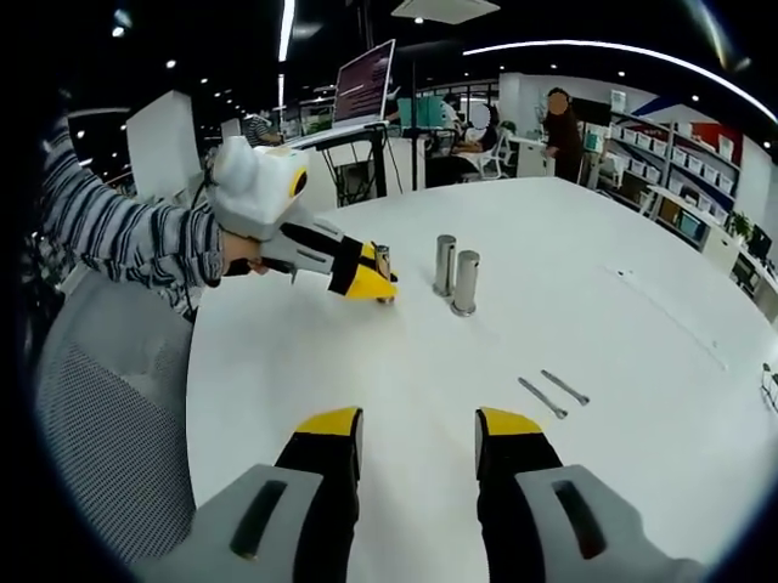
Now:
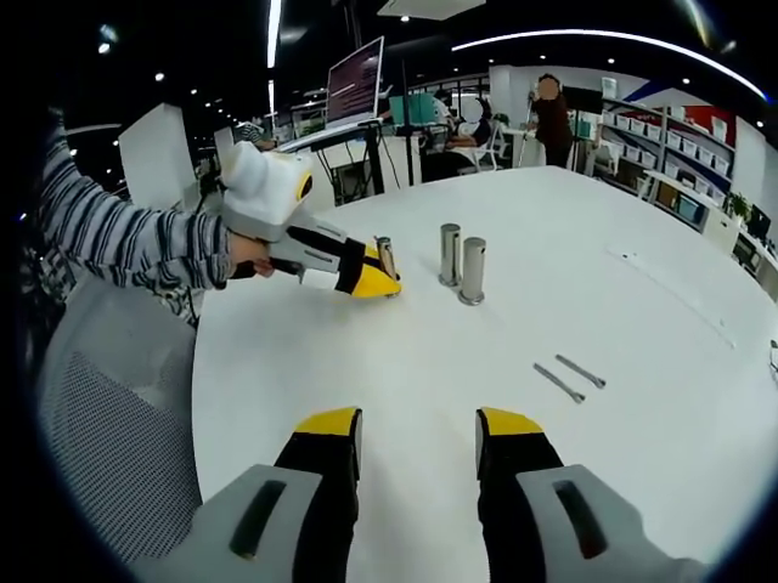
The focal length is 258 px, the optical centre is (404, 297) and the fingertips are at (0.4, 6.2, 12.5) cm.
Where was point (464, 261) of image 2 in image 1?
[457, 273]
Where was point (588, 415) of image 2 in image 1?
[573, 429]
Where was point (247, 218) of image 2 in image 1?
[238, 216]
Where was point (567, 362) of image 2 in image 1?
[552, 378]
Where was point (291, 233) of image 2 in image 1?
[284, 231]
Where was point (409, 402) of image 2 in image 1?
[400, 408]
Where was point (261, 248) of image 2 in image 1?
[253, 247]
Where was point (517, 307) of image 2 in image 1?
[508, 321]
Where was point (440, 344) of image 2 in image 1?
[431, 353]
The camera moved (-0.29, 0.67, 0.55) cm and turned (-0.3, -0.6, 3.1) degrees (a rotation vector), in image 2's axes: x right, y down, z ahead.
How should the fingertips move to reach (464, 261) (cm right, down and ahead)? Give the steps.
In image 1: (457, 273)
Lens distortion: small
Corrected for the turn = (457, 273) rotated by (0.3, 0.6, -3.1) degrees = (458, 269)
Disparity in y = 269 - 261 = 8 px, too small to triangulate
Depth by eye: about 23.2 cm
Right of the camera = (x - centre x) * depth / focal length = (464 - 404) * 23.2 / 258 = 5.4 cm
Down from the camera = (y - centre y) * depth / focal length = (261 - 297) * 23.2 / 258 = -3.2 cm
Offset = (right, down, depth) - fingertips = (5.4, -3.2, 23.2) - (0.4, 6.2, 12.5) = (5.0, -9.4, 10.7) cm
Is that point where the fingertips would close? no
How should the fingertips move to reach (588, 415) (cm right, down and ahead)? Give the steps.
In image 1: (573, 429)
Lens distortion: too large to triangulate
Depth by eye: about 14.1 cm
Right of the camera: about 13.8 cm
Down from the camera: about 8.9 cm
Offset = (right, down, depth) - fingertips = (13.8, 8.9, 14.1) - (0.4, 6.2, 12.5) = (13.4, 2.7, 1.6) cm
Is that point where the fingertips would close? no
